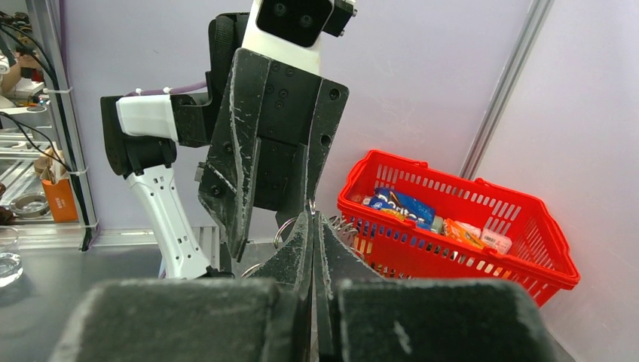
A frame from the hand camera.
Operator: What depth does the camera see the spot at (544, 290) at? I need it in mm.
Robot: 570
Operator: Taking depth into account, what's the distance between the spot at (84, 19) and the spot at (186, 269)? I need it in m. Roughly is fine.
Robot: 0.48
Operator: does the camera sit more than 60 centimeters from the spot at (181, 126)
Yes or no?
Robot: No
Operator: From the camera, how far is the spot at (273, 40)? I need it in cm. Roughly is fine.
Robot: 21
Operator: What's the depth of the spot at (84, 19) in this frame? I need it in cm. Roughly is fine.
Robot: 58
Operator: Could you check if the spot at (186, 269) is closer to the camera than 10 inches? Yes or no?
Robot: No
